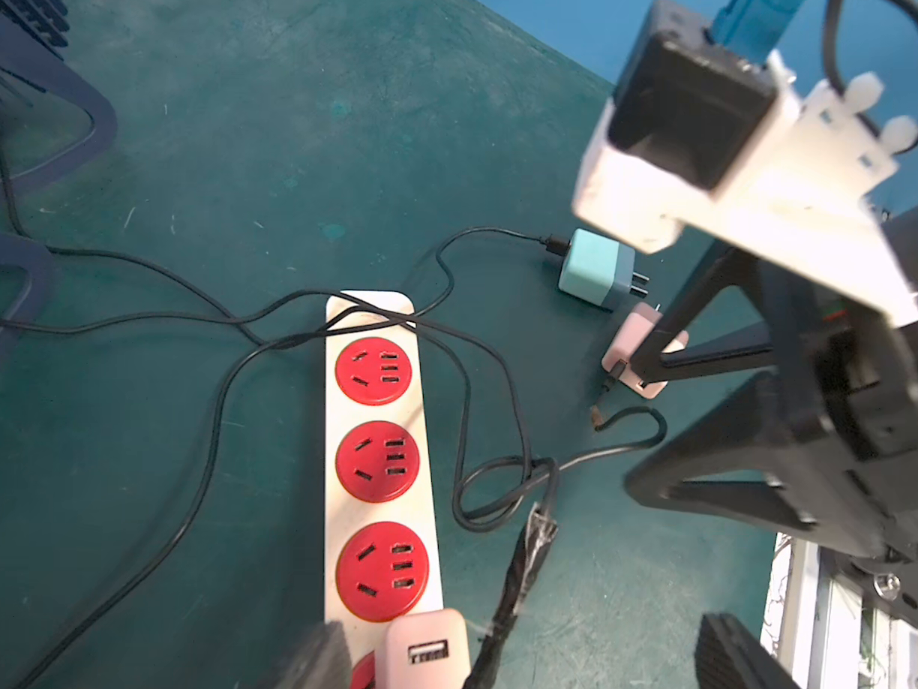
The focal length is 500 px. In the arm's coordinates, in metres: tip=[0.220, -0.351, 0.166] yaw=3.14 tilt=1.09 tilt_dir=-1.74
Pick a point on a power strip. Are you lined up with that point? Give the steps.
Power strip: at (380, 571)
Spot straight below the gripper: (439, 653)
Gap right in the picture: about -0.024 m
Gap up in the picture: about 0.027 m
Picture right, in the arm's axes = (cos(yaw), sin(yaw)) = (cos(3.14), sin(3.14)) = (-1.000, 0.002)
Picture up, in the arm's axes = (-sin(yaw), cos(yaw)) = (-0.002, -1.000)
Move = gap right * picture right + gap up * picture up = -0.024 * (-1.000, 0.002) + 0.027 * (-0.002, -1.000) = (0.024, -0.027) m
Goal = tip + move = (0.220, -0.351) + (0.024, -0.027) = (0.244, -0.378) m
Length of the move = sqrt(0.024^2 + (-0.027)^2) = 0.036 m
Lined up (within 0.02 m)? 0.036 >= 0.02, so no
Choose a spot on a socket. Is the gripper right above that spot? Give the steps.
Socket: at (376, 461)
Spot straight below the gripper: (439, 653)
Gap right in the picture: about -0.032 m
Gap up in the picture: about 0.069 m
Picture right, in the arm's axes = (cos(yaw), sin(yaw)) = (cos(3.14), sin(3.14)) = (-1.000, 0.002)
Picture up, in the arm's axes = (-sin(yaw), cos(yaw)) = (-0.002, -1.000)
Move = gap right * picture right + gap up * picture up = -0.032 * (-1.000, 0.002) + 0.069 * (-0.002, -1.000) = (0.032, -0.069) m
Goal = tip + move = (0.220, -0.351) + (0.032, -0.069) = (0.252, -0.420) m
Length of the move = sqrt(0.032^2 + (-0.069)^2) = 0.076 m
Lined up (within 0.02 m)? 0.076 >= 0.02, so no
